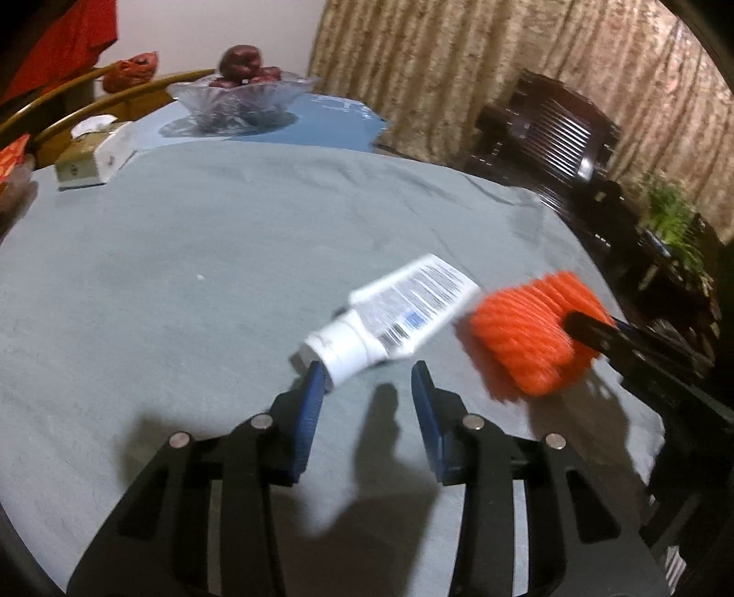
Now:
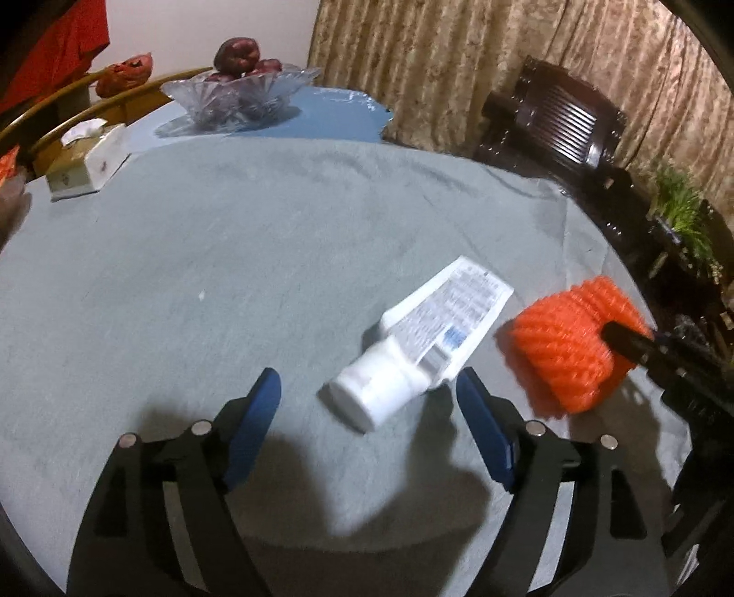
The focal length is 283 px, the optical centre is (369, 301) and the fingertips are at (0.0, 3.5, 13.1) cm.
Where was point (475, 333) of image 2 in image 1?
[436, 319]
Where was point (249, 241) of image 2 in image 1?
[243, 234]
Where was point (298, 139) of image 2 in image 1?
[292, 145]
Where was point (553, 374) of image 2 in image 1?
[510, 358]
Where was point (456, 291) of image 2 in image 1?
[421, 282]
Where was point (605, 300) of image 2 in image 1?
[568, 292]
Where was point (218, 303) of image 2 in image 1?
[213, 286]
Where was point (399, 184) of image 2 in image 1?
[382, 190]
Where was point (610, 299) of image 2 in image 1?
[572, 291]
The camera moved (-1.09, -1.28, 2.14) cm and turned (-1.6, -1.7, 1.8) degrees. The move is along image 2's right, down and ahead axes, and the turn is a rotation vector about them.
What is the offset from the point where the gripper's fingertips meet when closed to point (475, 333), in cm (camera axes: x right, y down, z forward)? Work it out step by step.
Same point in image 1: (436, 319)
Lens distortion: too large to triangulate
Depth ≈ 14.8 cm
Right of the camera ≈ 5.9 cm
Down from the camera ≈ 1.8 cm
Offset = (right, down, depth) − fingertips = (5.9, 1.8, 14.8) − (0.0, 3.5, 13.1) = (5.9, -1.7, 1.7) cm
Between the fingers? no
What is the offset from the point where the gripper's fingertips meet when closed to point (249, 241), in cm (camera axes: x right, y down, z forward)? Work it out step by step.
Same point in image 1: (243, 234)
Lens distortion: too large to triangulate
Depth ≈ 17.3 cm
Right of the camera ≈ -7.9 cm
Down from the camera ≈ -4.0 cm
Offset = (right, down, depth) − fingertips = (-7.9, -4.0, 17.3) − (0.0, 3.5, 13.1) = (-7.9, -7.5, 4.2) cm
Between the fingers? no
